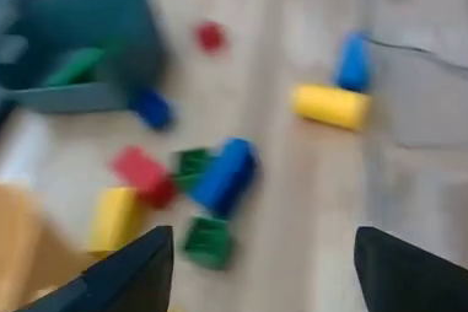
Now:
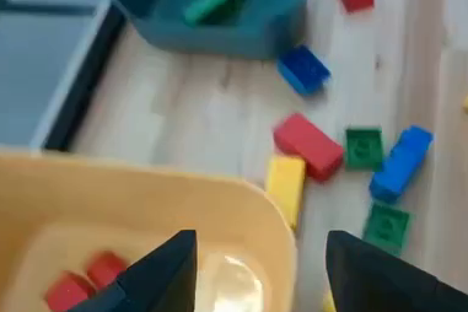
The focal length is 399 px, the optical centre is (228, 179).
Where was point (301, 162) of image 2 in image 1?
[126, 189]
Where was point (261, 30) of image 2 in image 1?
[100, 77]
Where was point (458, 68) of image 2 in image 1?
[297, 83]
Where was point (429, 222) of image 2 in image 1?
[260, 231]
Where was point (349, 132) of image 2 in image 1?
[183, 154]
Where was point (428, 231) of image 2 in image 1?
[258, 240]
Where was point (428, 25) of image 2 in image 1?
[273, 53]
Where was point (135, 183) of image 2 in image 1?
out of view
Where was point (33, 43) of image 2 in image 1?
hidden
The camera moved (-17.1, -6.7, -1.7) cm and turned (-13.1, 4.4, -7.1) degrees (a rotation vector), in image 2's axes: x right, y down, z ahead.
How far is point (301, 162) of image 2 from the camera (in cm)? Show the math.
Same point in image 1: (126, 189)
Lens distortion: small
Corrected for the turn = (126, 189) rotated by (13.1, -4.4, 7.1) degrees = (95, 81)
Parallax in x = 95 − 301 = -206 px
Pixels from centre = 95 − 228 = -133 px
Depth = (focal length × move right − pixels from centre × move ahead) ÷ parallax = (399 × (-17.1) − (-133) × (-1.7)) ÷ (-206) = (-6822.9 − 226.1) ÷ (-206) = -7049 ÷ (-206) = 34.2 cm
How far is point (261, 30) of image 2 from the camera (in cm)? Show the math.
Same point in image 1: (100, 77)
Lens distortion: small
Corrected for the turn = (100, 77) rotated by (13.1, -4.4, 7.1) degrees = (72, -53)
Parallax in x = 72 − 261 = -189 px
Pixels from centre = 72 − 228 = -156 px
Depth = (focal length × move right − pixels from centre × move ahead) ÷ parallax = (399 × (-17.1) − (-156) × (-1.7)) ÷ (-189) = (-6822.9 − 265.2) ÷ (-189) = -7088.1 ÷ (-189) = 37.5 cm
